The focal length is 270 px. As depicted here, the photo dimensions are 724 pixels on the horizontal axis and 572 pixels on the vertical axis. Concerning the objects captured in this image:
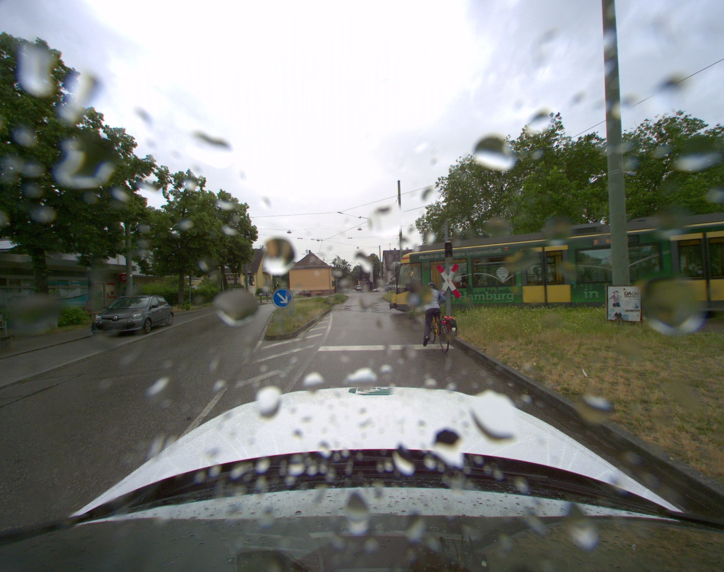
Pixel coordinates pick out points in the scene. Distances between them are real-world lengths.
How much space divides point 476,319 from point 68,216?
18730 mm

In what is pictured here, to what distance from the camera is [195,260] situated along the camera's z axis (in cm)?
2170

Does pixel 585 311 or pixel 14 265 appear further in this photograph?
pixel 14 265

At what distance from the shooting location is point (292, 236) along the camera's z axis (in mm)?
8766

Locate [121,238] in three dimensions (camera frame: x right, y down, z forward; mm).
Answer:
(-14198, -2603, 15697)

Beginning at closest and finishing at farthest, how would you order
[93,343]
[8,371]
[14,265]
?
[8,371]
[93,343]
[14,265]

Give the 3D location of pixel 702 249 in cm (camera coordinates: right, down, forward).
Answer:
(1051, -108, 850)

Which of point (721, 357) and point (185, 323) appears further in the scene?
point (185, 323)

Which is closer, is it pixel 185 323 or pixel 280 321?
pixel 280 321

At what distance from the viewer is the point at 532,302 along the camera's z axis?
1053 centimetres

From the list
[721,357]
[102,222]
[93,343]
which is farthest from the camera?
[102,222]

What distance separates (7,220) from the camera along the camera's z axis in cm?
1192

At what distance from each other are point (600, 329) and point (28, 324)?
70.9 feet

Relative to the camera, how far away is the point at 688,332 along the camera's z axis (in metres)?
5.59

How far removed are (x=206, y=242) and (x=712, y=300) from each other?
2705cm

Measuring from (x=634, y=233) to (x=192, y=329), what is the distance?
1710 centimetres

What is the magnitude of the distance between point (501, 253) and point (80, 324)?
66.8ft

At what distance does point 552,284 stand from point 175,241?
979 inches

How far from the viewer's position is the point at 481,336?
6685mm

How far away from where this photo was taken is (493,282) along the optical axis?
438 inches

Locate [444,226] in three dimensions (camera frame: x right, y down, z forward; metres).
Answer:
(8.75, -6.47, 30.64)

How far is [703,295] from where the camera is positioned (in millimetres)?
8492

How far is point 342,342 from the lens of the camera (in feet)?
29.2
